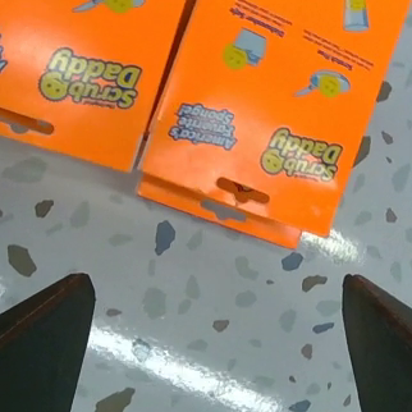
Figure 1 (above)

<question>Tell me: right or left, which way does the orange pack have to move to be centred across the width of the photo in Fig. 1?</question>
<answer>left</answer>
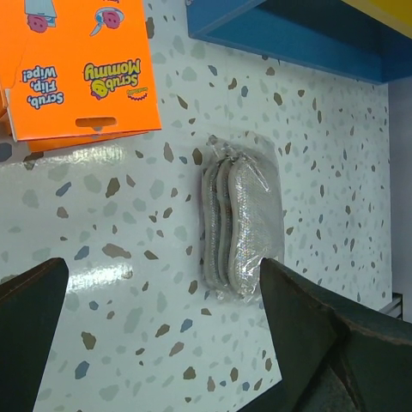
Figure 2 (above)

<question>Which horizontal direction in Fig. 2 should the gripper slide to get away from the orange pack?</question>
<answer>right</answer>
